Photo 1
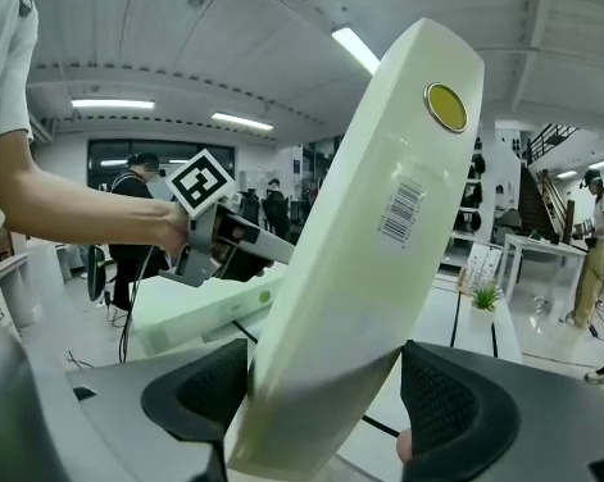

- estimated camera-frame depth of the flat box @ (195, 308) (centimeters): 30
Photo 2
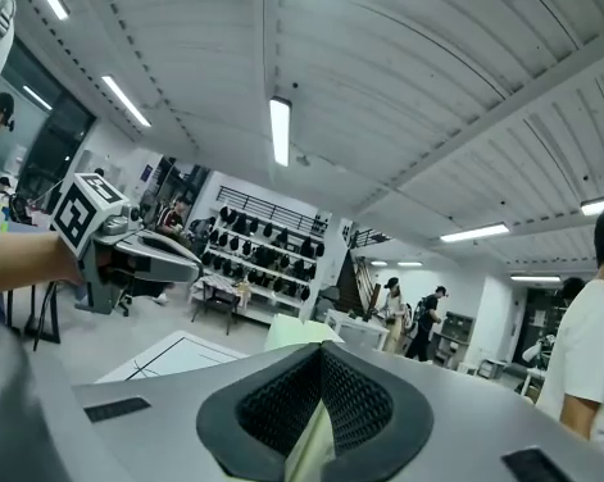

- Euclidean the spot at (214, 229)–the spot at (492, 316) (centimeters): 619
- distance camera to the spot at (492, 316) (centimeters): 303
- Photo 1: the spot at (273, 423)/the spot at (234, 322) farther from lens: spot at (234, 322)
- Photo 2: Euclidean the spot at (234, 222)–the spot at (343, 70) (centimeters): 279
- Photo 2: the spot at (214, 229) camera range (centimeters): 329
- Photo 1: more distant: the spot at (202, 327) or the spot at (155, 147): spot at (155, 147)
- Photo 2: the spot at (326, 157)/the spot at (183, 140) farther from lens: spot at (183, 140)
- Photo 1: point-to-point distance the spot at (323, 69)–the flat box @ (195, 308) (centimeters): 313
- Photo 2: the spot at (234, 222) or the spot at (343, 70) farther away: spot at (234, 222)
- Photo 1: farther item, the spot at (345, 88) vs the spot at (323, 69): spot at (345, 88)
